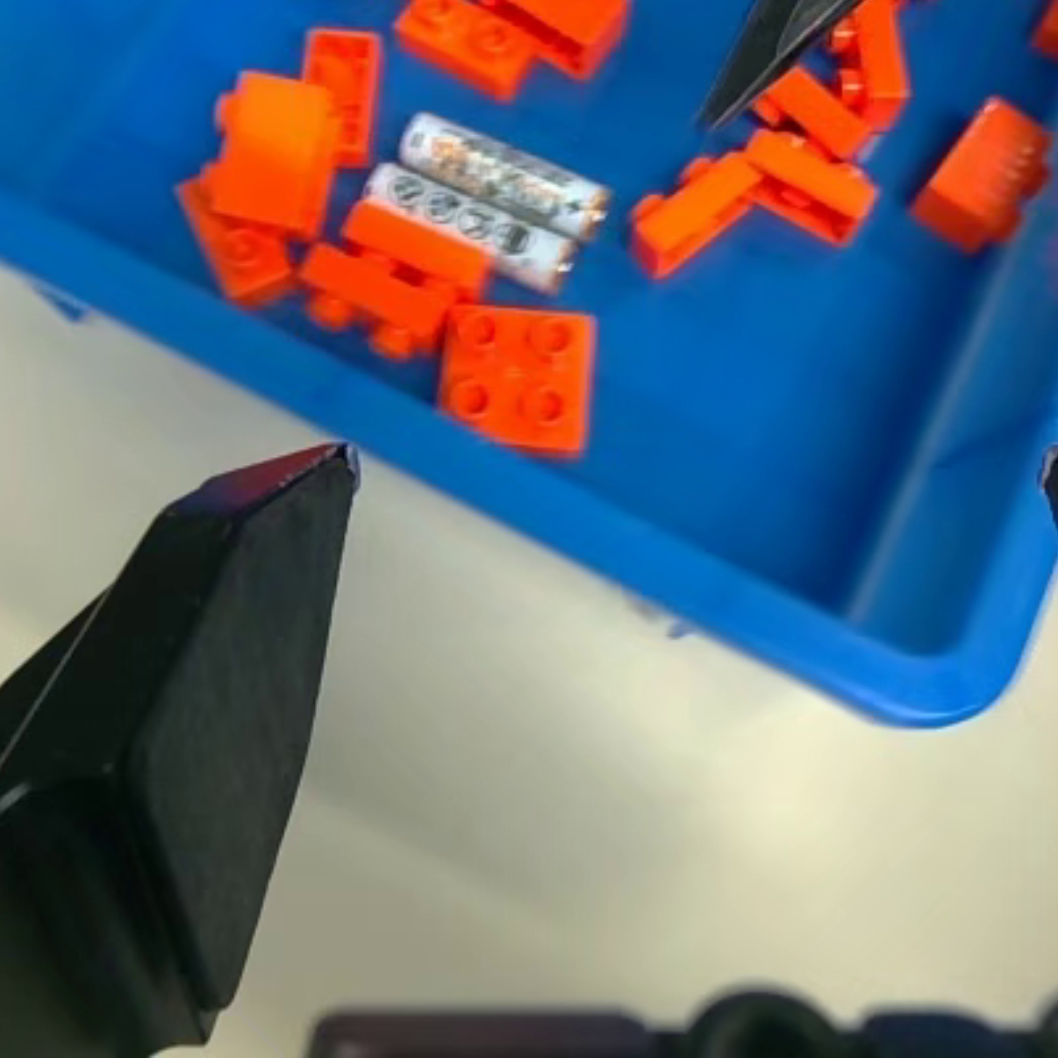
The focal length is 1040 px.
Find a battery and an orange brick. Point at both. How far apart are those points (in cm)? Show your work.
Battery: pixel (467, 161), depth: about 22.6 cm
Orange brick: pixel (519, 361), depth: about 21.5 cm
Difference in the image plane: about 4.6 cm
Depth difference = 22.6 - 21.5 = 1.1 cm
Total distance = sqrt(difference in the image plane^2 + depth difference^2) = sqrt(4.6^2 + 1.1^2) = 4.7 cm
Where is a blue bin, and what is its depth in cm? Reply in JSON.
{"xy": [822, 427], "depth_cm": 22.7}
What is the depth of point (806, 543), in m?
0.219
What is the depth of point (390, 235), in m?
0.217
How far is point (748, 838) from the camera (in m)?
0.205
